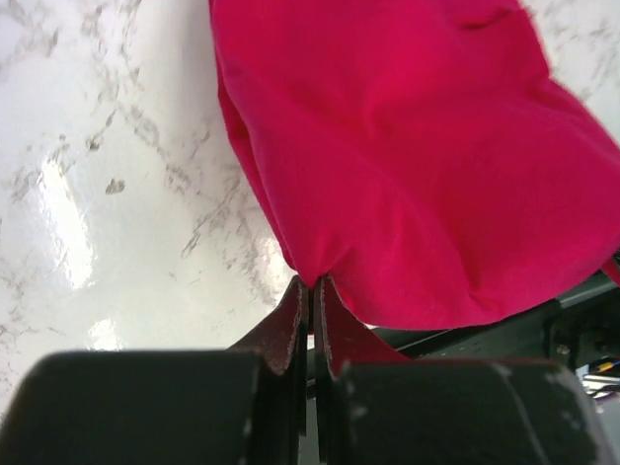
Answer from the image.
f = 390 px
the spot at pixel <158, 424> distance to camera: 0.031 meters
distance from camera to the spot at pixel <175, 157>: 0.231 meters
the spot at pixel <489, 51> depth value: 0.268 meters
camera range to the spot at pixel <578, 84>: 0.345 meters
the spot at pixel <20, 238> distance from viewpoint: 0.209 meters
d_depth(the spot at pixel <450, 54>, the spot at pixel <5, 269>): 0.042 meters
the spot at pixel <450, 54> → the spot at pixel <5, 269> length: 0.294 meters
